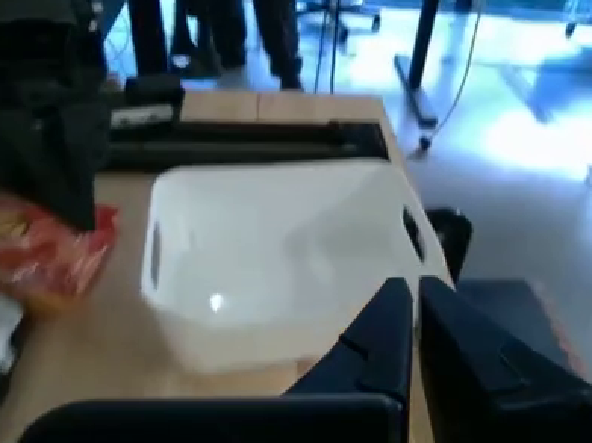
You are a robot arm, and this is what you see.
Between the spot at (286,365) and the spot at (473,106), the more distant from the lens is the spot at (473,106).
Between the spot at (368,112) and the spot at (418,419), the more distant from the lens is the spot at (368,112).
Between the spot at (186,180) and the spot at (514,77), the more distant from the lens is the spot at (514,77).
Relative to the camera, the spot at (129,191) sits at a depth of 497 millimetres.
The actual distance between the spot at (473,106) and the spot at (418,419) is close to 2451 millimetres.
